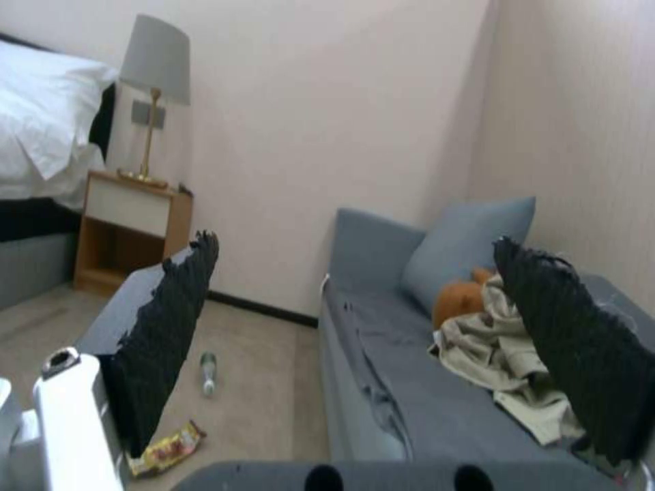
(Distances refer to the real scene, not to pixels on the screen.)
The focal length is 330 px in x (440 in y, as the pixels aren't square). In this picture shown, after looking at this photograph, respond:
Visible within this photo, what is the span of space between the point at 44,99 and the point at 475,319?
1939 mm

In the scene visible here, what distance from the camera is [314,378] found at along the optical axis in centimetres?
148.1

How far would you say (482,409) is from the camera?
2.320 ft

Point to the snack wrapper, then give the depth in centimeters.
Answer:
[167, 447], 85.3 centimeters

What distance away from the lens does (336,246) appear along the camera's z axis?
188.0cm

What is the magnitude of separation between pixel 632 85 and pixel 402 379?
109.5cm

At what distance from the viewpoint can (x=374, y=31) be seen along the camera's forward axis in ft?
6.45

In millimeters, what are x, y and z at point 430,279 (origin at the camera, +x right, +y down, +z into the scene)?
(447, 104, 1455)

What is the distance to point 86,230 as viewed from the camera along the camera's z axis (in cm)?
157.8

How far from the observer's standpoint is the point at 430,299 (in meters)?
1.41

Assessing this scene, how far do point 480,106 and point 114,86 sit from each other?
2.15 metres

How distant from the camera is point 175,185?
1925 mm

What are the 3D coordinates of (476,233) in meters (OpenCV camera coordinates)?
(0.606, -0.046, 1.353)

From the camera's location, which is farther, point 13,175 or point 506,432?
point 13,175

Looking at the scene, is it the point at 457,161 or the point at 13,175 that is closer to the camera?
the point at 13,175

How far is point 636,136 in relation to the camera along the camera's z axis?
3.436 feet

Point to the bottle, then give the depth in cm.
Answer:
(207, 372), 117.0 cm

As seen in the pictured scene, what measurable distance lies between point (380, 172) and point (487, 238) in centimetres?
85.0

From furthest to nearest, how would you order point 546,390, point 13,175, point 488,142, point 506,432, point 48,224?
point 488,142 → point 48,224 → point 13,175 → point 546,390 → point 506,432
